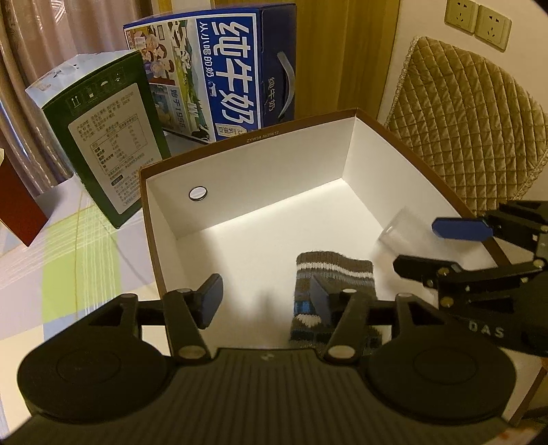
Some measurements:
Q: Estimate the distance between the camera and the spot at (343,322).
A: 7.5 centimeters.
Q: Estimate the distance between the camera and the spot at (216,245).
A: 29.3 centimeters.
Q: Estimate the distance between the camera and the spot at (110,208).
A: 28.8 centimeters.
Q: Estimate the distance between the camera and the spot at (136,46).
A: 31.1 centimeters.
